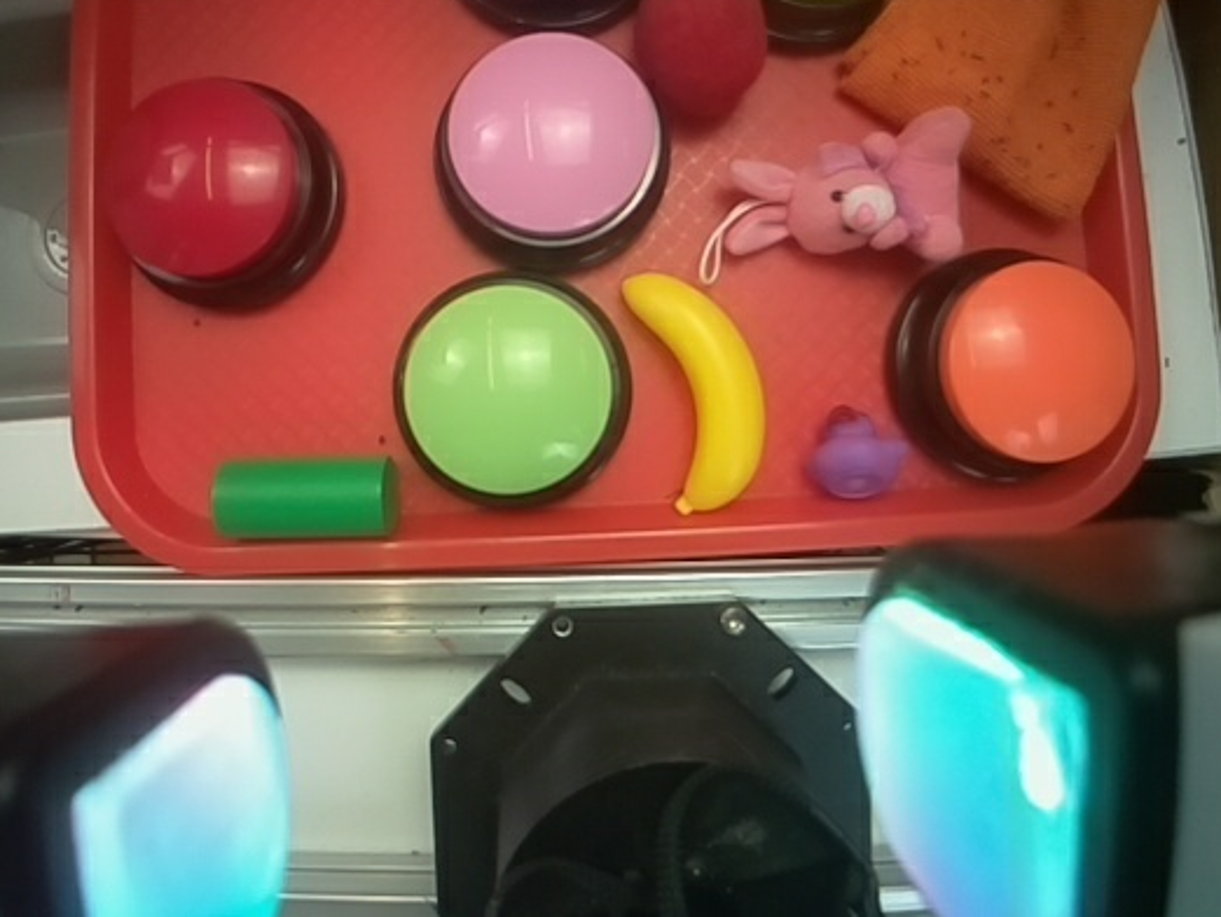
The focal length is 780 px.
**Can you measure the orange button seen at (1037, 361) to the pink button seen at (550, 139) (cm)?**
18.7cm

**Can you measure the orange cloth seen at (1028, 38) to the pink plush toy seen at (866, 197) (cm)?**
9.4cm

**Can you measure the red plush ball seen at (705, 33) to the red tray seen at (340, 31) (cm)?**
14.5cm

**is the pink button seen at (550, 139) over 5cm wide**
yes

